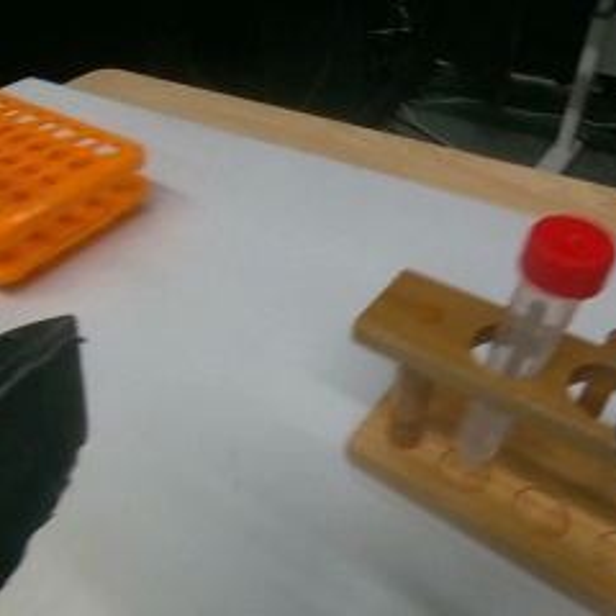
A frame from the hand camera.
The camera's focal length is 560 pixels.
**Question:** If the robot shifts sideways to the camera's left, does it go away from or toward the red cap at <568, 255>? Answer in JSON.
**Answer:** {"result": "away from"}

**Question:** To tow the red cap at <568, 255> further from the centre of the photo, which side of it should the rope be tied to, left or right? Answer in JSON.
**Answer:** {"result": "right"}

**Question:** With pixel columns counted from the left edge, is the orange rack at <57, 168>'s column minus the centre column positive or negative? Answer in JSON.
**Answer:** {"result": "negative"}

